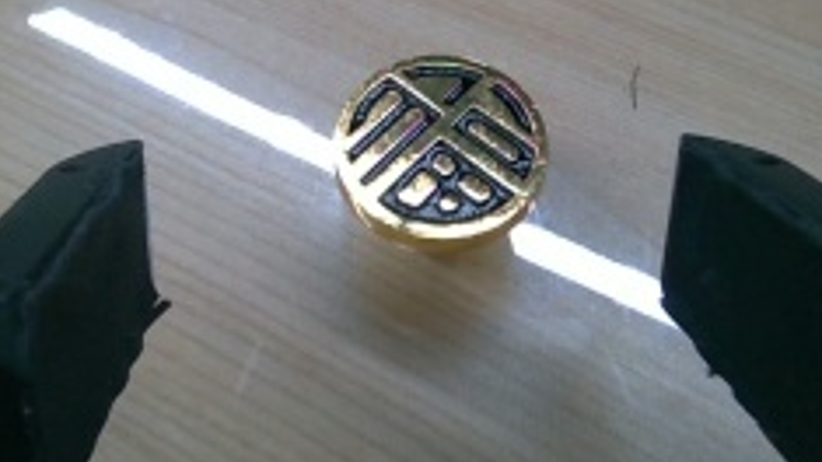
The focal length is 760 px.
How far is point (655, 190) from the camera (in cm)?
14.3
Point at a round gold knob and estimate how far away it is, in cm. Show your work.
Pixel: (442, 134)
Edges: (337, 152), (543, 152)
Apparent span = 543 - 337 = 206 px
True span ≈ 3.2 cm
Distance from the camera = focal length × true span / apparent span = 760 × 3.2 / 206 = 11.8 cm
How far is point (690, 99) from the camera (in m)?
0.15
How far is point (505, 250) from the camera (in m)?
0.14
